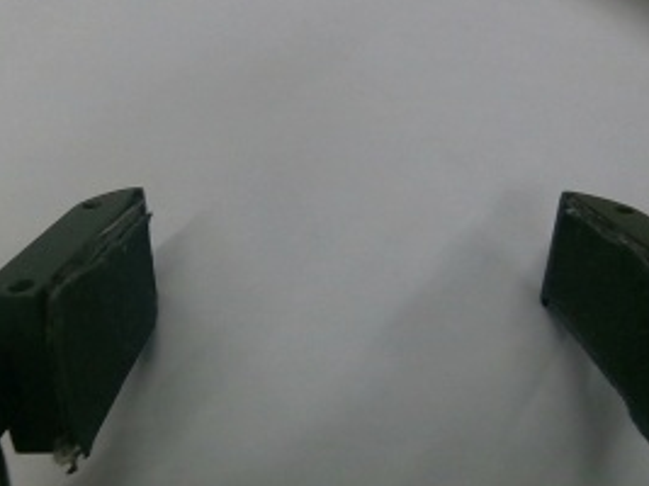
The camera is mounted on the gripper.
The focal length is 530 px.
How far back from the lens is the spot at [482, 188]?
(a) 6 cm
(b) 12 cm
-> (b)
Along the viewing direction, how far away is the spot at [200, 324]?
(a) 10 cm
(b) 20 cm
(c) 76 cm
(d) 39 cm
-> (a)
Taking depth into account, what's the distance between the spot at [200, 324] and the spot at [246, 159]?
(a) 6 cm
(b) 4 cm
-> (b)
